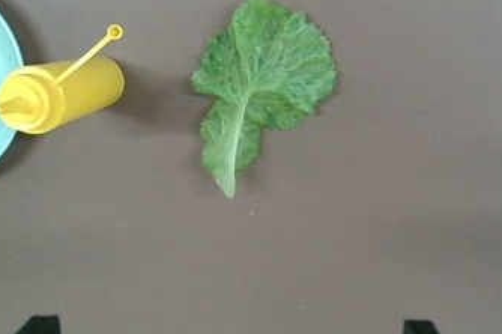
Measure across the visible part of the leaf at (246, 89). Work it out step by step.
Actual size ≈ 14.0 cm
Endpoints: (202, 136), (310, 23)
Apparent size = sqrt((310 - 202)^2 + (136 - 23)^2) = 156 px
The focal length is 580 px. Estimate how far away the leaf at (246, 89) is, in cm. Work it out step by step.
Depth = focal length * actual size / apparent size = 580 * 14.0 / 156 = 52.1 cm
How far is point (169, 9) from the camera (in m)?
0.524
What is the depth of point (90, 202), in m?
0.558
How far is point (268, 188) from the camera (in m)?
0.548
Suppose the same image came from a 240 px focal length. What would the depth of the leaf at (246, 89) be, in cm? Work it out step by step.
Depth = focal length * actual size / apparent size = 240 * 14.0 / 156 = 21.5 cm
